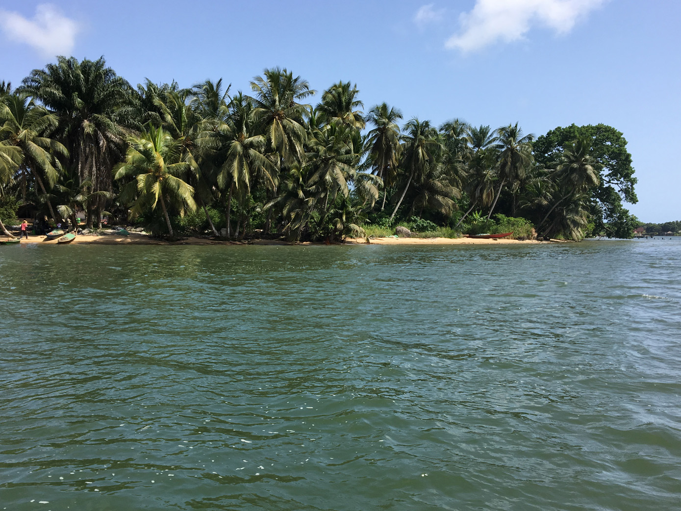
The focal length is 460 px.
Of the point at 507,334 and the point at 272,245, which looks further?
the point at 272,245

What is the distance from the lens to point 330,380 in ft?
19.0

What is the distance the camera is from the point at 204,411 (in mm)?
4806

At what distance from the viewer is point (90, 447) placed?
401 cm

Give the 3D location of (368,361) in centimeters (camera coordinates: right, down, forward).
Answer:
(40, 154, 665)

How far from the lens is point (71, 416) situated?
4636 millimetres

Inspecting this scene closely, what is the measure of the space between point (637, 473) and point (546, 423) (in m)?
0.94

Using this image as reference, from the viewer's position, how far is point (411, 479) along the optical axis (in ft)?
12.0

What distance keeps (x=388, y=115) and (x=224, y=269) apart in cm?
3083

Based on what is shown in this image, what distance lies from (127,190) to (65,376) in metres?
28.3

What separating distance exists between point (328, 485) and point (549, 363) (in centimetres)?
447

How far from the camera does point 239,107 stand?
33204 millimetres

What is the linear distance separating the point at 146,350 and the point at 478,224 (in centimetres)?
4729

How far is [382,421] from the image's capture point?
4.66m

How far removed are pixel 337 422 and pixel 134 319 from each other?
5.99 m

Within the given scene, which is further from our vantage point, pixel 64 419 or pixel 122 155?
pixel 122 155

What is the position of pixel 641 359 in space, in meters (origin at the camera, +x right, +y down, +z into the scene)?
(4.42, 1.53, 6.87)

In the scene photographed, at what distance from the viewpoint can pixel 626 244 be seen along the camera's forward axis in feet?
158

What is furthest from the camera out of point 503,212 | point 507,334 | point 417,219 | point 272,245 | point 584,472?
point 503,212

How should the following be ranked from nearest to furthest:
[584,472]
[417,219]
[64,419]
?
[584,472] < [64,419] < [417,219]

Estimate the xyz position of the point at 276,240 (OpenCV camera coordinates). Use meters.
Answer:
(-5.28, -1.23, 37.41)

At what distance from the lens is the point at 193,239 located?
3520 centimetres

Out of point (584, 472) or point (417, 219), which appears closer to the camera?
point (584, 472)
